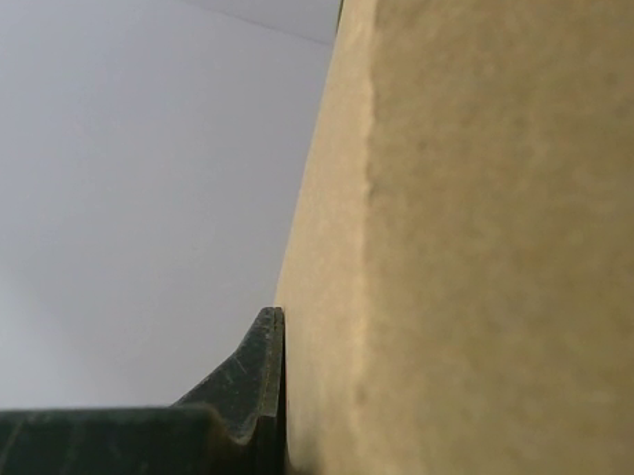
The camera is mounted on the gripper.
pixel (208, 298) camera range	0.751 m.
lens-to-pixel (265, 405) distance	0.082 m.
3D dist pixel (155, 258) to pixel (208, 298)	0.093 m.
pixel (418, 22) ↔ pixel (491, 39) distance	0.009 m.
